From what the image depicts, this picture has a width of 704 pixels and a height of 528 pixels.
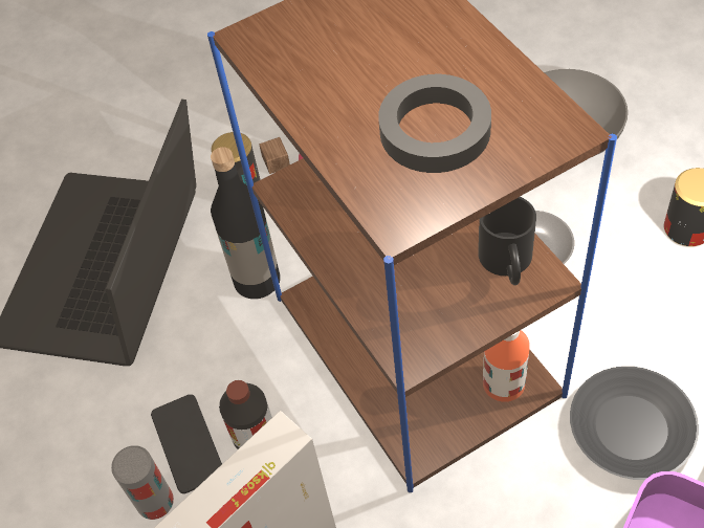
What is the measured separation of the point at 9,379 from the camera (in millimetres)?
1555

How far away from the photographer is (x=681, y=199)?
1.517 meters

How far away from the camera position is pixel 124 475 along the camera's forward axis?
1.302m

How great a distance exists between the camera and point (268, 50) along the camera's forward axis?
112.4 centimetres

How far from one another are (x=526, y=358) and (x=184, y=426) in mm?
501

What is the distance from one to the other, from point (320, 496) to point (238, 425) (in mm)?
173

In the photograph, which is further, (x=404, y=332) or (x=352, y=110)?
(x=404, y=332)

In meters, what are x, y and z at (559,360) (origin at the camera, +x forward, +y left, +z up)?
(1.495, -0.306, -0.142)

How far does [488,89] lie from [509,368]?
1.477ft

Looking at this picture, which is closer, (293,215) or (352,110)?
(352,110)

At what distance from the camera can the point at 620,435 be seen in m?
1.416

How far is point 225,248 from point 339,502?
40.5 centimetres

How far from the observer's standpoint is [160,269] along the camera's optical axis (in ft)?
5.267

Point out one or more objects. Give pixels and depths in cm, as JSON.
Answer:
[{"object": "can", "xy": [695, 206], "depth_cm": 150.8}, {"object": "mug", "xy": [507, 249], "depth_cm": 120.3}, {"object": "bottle", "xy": [506, 368], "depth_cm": 136.8}, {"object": "plate", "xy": [634, 422], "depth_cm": 142.5}]

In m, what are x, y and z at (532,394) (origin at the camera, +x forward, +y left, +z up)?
(1.451, -0.258, -0.186)

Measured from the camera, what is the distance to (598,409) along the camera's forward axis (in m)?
1.440

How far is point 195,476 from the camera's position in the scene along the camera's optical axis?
1.429 metres

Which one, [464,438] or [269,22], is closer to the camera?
[269,22]
